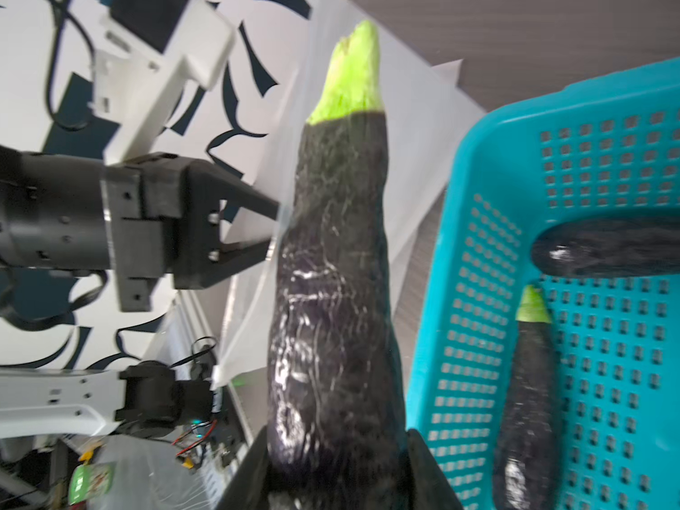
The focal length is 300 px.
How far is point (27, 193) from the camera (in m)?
0.145
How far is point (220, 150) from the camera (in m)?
0.617
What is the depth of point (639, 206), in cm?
21.7
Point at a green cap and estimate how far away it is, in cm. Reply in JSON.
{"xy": [531, 310], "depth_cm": 23.8}
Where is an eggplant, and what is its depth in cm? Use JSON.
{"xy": [651, 244], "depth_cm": 18.9}
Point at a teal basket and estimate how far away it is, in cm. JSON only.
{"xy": [678, 351], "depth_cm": 19.8}
